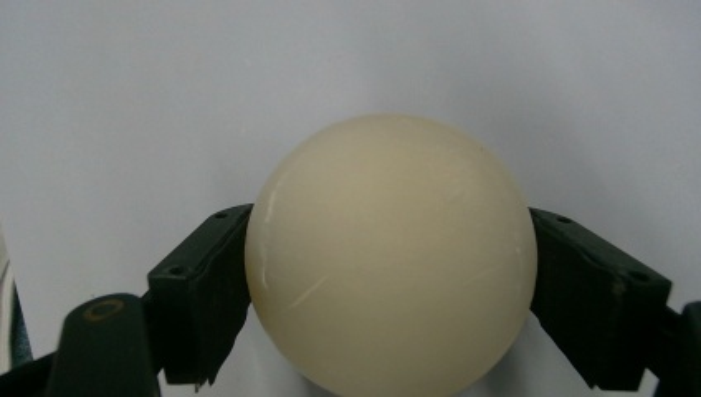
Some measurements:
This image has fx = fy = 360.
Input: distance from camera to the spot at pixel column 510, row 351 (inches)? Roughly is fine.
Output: Close to 4 inches.
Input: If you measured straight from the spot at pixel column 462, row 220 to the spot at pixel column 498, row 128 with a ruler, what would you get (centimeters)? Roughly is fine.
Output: I get 5 centimeters.
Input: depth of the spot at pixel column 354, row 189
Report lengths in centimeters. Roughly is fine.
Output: Somewhere near 8 centimeters.
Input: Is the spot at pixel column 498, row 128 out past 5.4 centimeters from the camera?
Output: Yes
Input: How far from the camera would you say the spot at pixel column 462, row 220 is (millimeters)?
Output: Maybe 80 millimeters.
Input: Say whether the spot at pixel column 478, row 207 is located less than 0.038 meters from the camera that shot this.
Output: No
